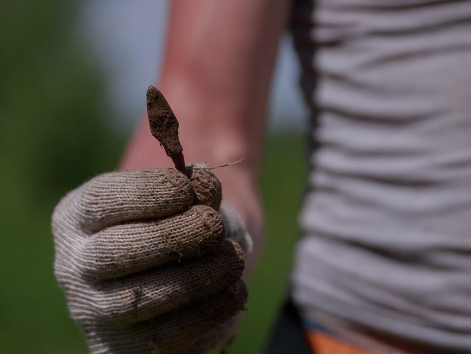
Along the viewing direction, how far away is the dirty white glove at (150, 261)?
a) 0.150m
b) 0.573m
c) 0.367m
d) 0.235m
c) 0.367m
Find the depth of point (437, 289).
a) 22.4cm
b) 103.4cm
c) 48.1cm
c) 48.1cm
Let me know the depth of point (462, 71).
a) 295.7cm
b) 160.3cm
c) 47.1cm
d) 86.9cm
c) 47.1cm
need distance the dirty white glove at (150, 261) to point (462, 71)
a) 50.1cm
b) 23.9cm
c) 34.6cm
b) 23.9cm
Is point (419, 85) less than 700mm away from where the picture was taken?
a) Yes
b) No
a) Yes
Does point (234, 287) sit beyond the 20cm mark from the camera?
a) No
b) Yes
b) Yes
